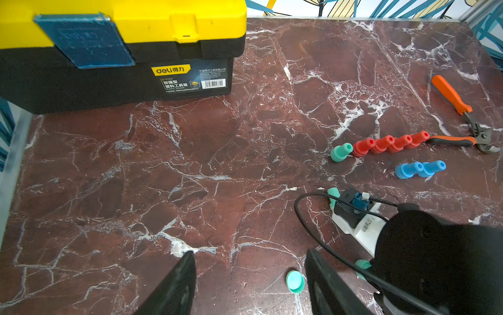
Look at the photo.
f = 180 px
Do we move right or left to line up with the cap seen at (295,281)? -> Pretty sure it's right.
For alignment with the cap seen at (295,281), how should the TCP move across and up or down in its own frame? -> You'd move 6.5 centimeters to the right and 18.6 centimeters down.
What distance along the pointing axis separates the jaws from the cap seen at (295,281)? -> It's 9.3 centimeters.
